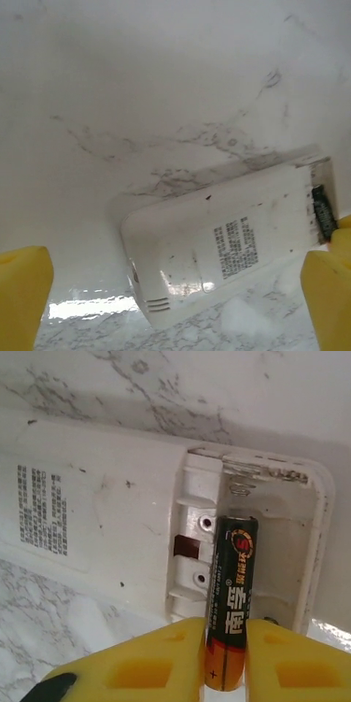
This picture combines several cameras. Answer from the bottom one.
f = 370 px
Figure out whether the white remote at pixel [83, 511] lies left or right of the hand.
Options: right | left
left
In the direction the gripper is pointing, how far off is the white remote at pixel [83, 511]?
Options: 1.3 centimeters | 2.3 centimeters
2.3 centimeters
